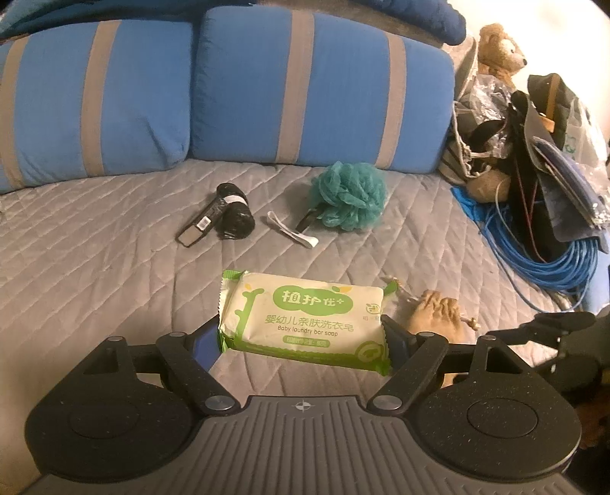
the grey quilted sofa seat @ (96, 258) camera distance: 12.7 in
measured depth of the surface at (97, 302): 11.0 in
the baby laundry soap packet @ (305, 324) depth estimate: 5.1 in
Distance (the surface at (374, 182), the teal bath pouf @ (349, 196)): 1.8 in
